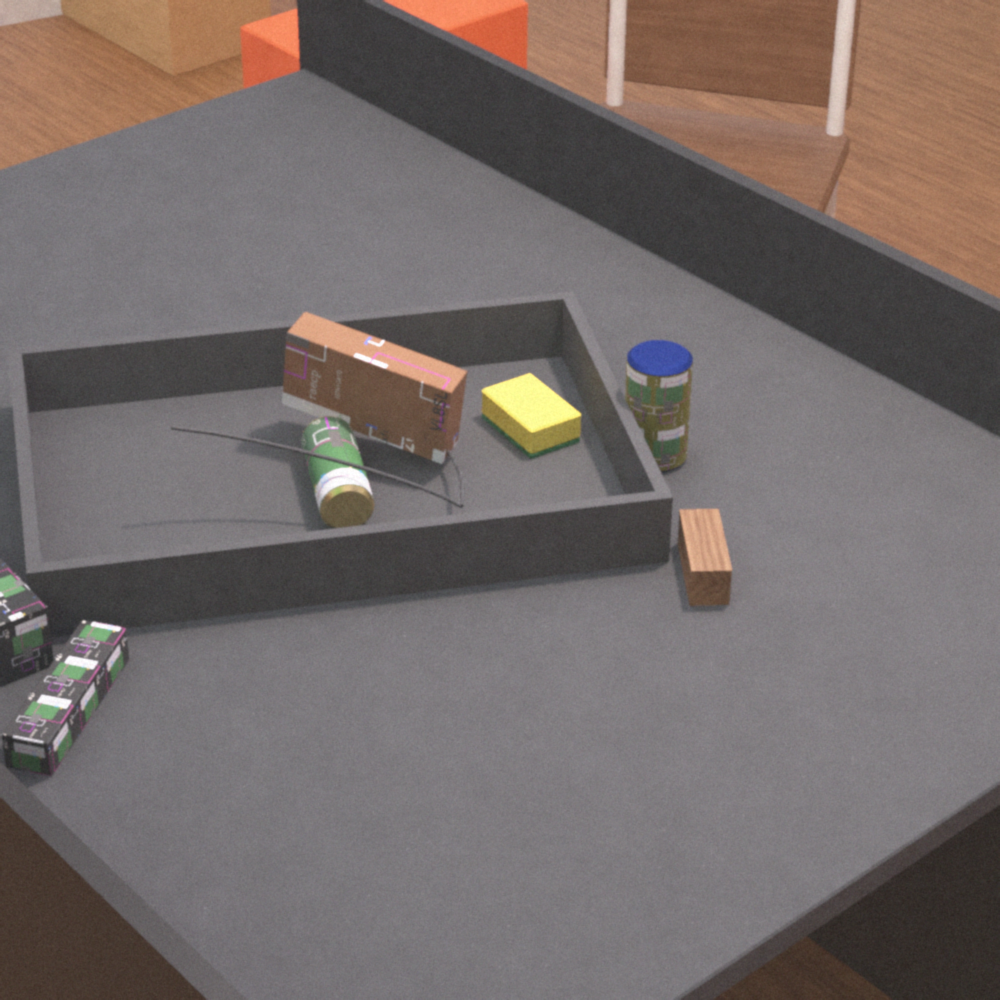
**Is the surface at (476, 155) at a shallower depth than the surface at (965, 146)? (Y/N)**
Y

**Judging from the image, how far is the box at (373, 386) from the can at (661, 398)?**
About 0.29m apart.

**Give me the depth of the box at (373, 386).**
The box at (373, 386) sits about 2.34m away.

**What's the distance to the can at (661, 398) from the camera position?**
Close to 2.33m.

